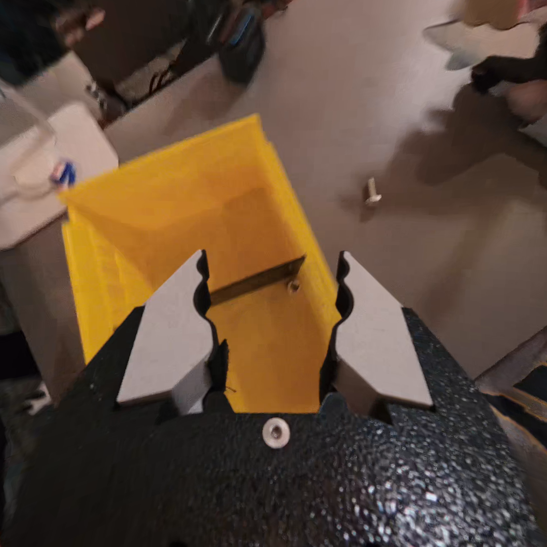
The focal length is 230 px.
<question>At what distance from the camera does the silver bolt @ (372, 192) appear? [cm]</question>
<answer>Close to 29.2 centimetres.</answer>
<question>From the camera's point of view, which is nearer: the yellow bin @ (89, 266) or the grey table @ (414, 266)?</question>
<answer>The yellow bin is nearer the lens.</answer>
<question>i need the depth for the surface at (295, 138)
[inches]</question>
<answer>Close to 12.9 inches.</answer>
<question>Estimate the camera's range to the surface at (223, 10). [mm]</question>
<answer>The camera is 315 millimetres from the surface at (223, 10).</answer>
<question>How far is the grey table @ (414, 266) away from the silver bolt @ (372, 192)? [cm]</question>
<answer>I get 10.6 centimetres.</answer>
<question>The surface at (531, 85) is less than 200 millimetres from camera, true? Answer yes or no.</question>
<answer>no</answer>
